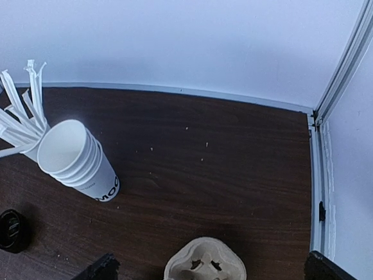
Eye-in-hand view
[request] What vertical jog, in the tool frame, puts the fingertips in line with the carrier at (205, 273)?
[reply] 21.4 cm down
[request] From the fingertips, how far forward (along the gripper axis) is the carrier at (205, 273)?
[reply] 14.6 cm
[request] How far left/right must the TCP travel to sit in line with the carrier at (205, 273)?
[reply] 0.7 cm to the left
